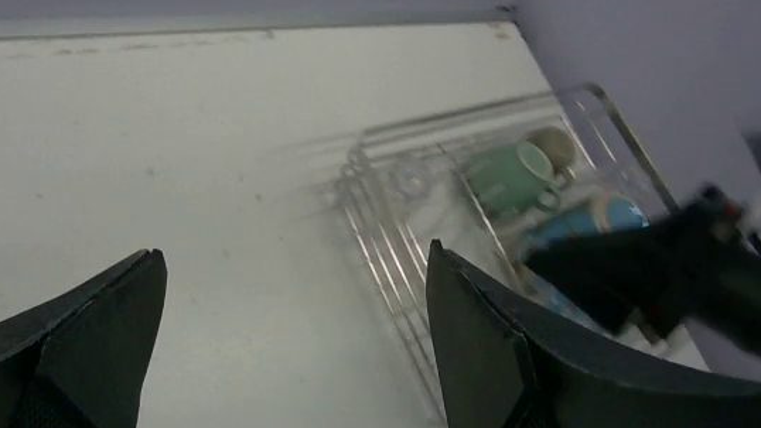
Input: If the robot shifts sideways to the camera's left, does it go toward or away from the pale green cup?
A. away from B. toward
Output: A
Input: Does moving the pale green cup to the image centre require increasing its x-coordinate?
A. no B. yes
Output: A
